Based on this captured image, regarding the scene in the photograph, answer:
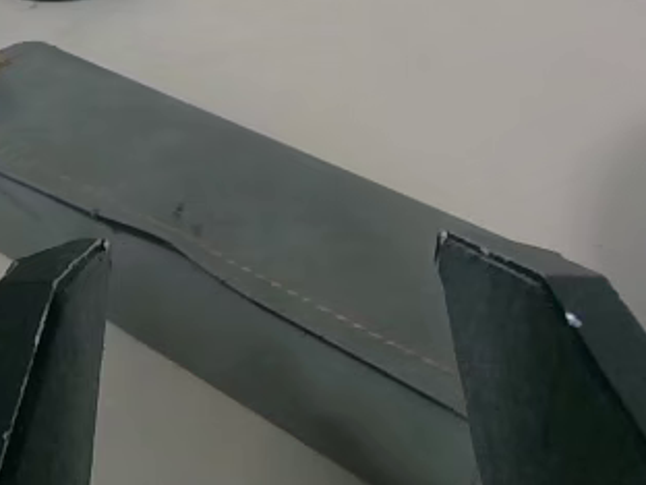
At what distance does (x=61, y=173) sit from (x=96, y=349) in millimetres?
83

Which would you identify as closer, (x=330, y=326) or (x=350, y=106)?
(x=330, y=326)

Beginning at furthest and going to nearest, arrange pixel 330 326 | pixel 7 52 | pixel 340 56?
1. pixel 340 56
2. pixel 7 52
3. pixel 330 326

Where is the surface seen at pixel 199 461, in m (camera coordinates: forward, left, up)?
(0.163, 0.024, -0.043)

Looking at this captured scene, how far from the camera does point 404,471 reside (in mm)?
153

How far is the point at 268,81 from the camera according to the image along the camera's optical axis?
0.247 m

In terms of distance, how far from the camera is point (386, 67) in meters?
0.256

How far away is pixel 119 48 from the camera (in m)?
0.255

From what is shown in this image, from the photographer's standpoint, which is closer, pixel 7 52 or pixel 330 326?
pixel 330 326

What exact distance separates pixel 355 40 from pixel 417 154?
0.195 feet

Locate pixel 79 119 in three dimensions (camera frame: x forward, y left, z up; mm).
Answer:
(188, 58, 29)

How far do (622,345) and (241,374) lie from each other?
97mm

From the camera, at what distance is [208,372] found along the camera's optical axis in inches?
6.65

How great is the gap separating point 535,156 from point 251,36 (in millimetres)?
97

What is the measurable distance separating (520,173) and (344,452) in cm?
10.0

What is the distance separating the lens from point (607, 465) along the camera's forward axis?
7.4 centimetres

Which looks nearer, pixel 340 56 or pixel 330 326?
pixel 330 326

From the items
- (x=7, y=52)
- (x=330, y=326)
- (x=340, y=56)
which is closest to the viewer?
(x=330, y=326)

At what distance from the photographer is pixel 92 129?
18.6 centimetres

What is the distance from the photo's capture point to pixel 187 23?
10.57 inches

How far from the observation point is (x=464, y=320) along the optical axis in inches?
4.12

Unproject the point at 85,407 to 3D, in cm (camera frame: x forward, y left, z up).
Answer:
(8.8, 2.6, -1.8)
